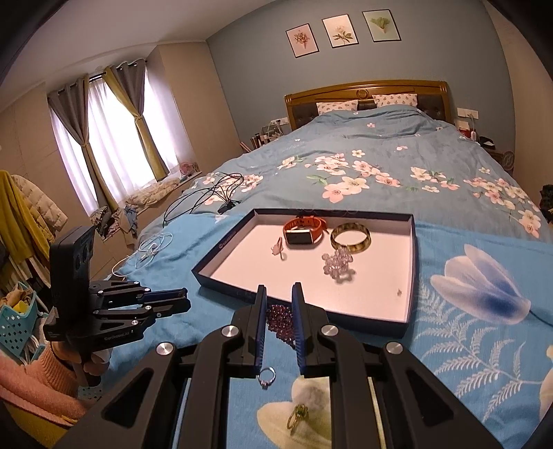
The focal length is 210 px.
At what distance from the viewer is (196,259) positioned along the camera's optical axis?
38.6 cm

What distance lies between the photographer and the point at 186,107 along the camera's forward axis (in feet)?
6.760

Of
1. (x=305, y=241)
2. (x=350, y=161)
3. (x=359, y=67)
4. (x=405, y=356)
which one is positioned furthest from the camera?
(x=359, y=67)

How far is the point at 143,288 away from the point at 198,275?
0.305ft

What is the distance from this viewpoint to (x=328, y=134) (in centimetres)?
124.2

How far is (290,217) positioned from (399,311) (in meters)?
0.254

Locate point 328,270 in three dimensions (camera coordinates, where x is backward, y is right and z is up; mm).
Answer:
(-273, 67, -42)

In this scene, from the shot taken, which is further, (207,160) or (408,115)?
(207,160)

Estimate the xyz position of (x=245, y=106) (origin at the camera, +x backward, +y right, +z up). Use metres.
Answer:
(-2.457, -0.436, 1.804)

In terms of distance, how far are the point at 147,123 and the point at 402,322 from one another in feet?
9.665

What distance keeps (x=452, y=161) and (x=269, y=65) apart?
7.626 feet

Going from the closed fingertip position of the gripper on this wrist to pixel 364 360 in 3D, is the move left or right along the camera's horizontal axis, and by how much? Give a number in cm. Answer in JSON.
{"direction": "right", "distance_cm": 2.9}

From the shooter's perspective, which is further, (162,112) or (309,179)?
(162,112)

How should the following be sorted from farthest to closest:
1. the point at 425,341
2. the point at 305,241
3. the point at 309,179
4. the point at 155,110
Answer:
the point at 155,110 > the point at 309,179 > the point at 305,241 > the point at 425,341

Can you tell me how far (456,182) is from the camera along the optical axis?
52.7 centimetres

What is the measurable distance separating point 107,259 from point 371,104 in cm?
295.8

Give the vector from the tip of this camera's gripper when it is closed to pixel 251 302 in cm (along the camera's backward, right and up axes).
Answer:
(-12.9, -3.4, -4.3)

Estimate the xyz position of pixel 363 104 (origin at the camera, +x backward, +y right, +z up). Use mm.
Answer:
(-1640, 830, 1308)

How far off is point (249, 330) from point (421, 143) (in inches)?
49.54

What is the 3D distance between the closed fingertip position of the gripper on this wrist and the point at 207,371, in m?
0.080

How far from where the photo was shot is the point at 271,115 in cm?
238.2

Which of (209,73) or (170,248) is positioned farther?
(209,73)

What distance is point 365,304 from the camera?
0.218m

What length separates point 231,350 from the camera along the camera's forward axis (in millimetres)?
68

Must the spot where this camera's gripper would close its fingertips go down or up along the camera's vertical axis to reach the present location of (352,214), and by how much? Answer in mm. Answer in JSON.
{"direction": "up", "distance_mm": 76}

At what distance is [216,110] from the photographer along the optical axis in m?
2.430

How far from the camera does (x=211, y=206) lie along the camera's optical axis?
0.878 metres
